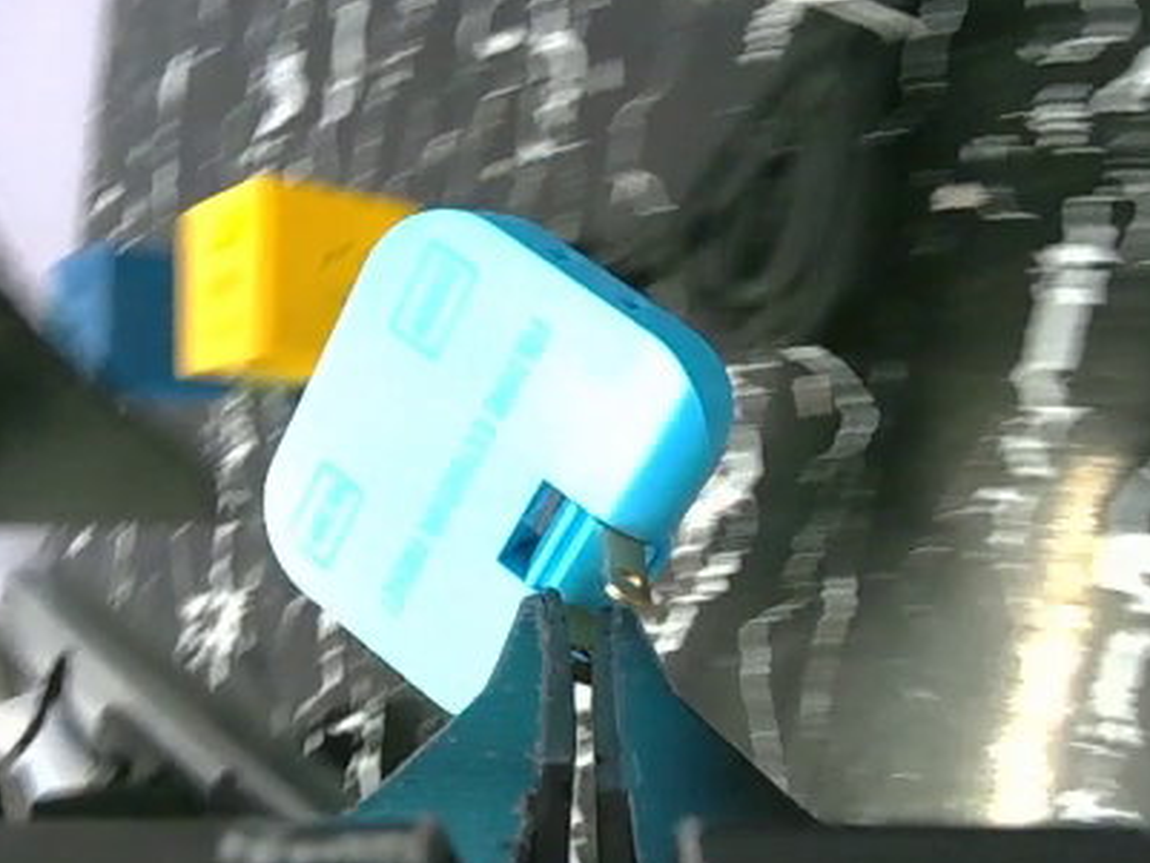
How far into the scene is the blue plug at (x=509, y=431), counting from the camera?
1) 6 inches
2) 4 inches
1
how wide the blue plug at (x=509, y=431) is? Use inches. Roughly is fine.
2 inches.
